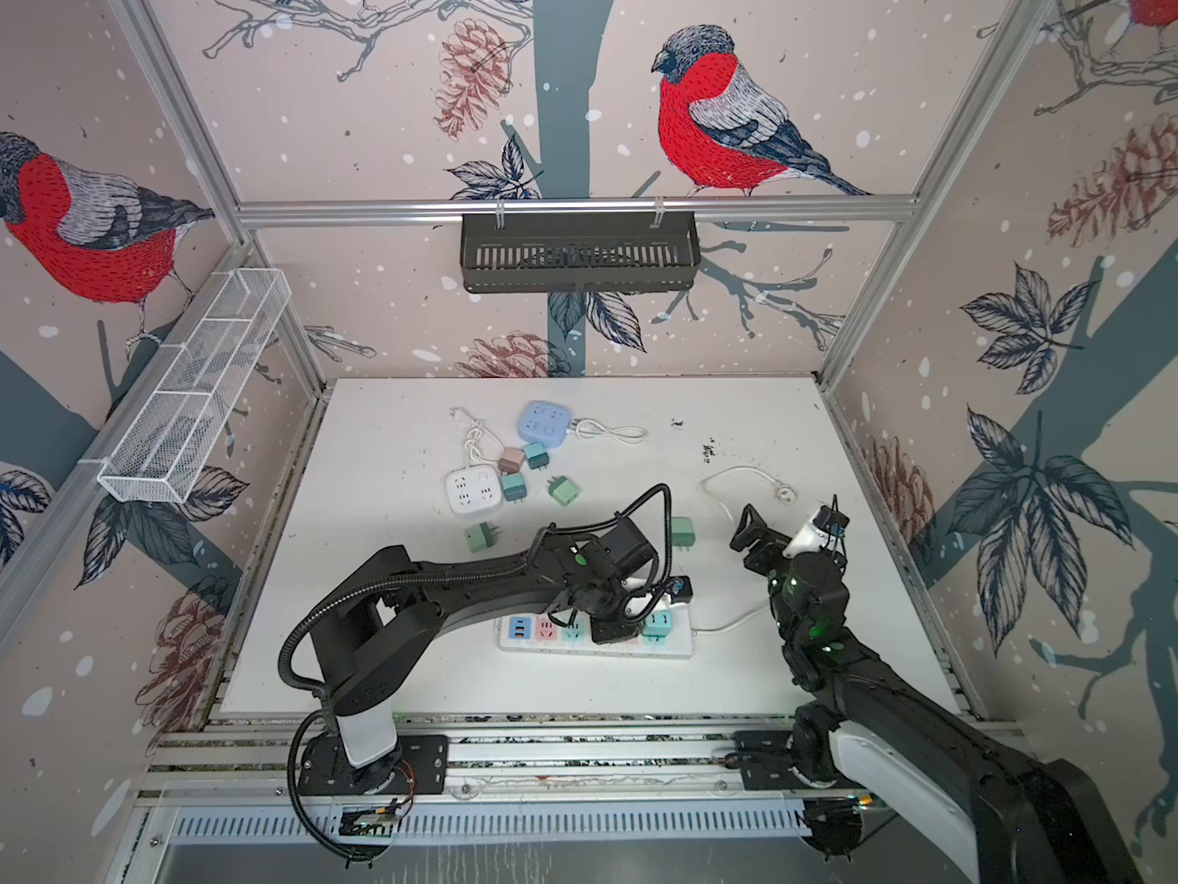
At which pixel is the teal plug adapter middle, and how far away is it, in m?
(515, 488), 1.024 m
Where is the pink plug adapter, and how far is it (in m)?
(512, 457), 1.080 m
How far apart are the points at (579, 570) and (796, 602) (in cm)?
28.1
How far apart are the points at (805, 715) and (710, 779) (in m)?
0.166
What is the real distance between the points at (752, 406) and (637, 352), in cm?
28.2
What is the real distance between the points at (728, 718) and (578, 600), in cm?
39.5
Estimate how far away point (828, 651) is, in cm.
64.5
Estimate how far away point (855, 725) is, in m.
0.635
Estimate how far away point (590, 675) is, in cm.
83.9
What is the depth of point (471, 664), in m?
0.824
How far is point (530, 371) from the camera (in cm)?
126.8
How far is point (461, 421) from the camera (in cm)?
114.3
